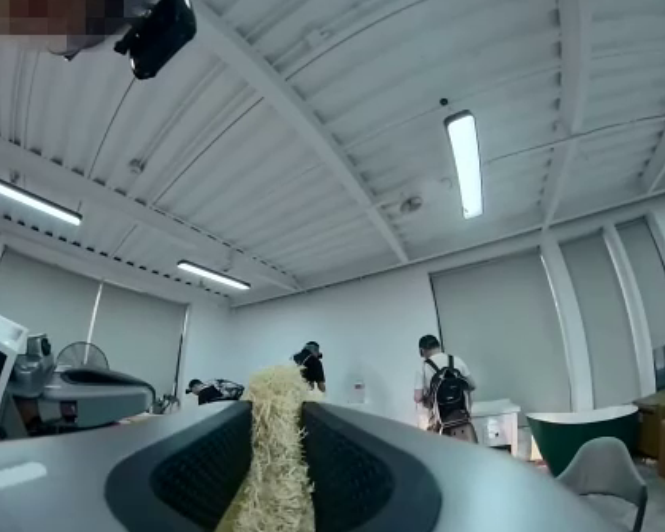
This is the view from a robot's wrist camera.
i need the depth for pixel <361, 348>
about 332.2 cm
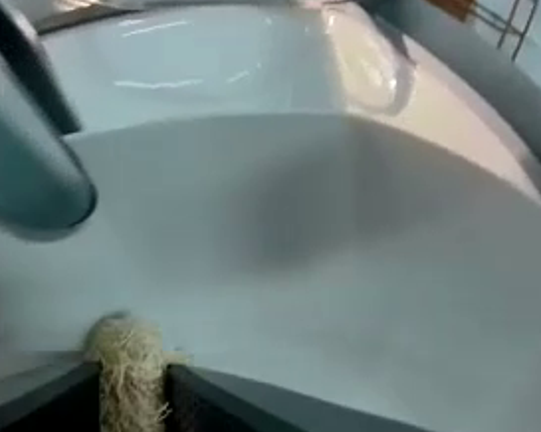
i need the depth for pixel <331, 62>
about 22.0 cm
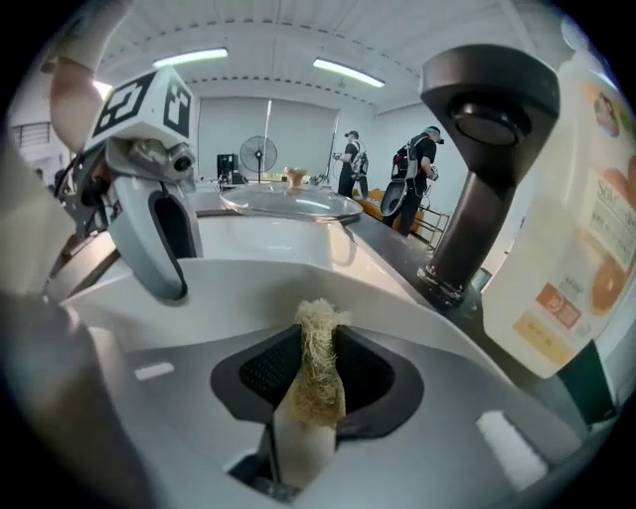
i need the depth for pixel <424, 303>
about 10.4 cm
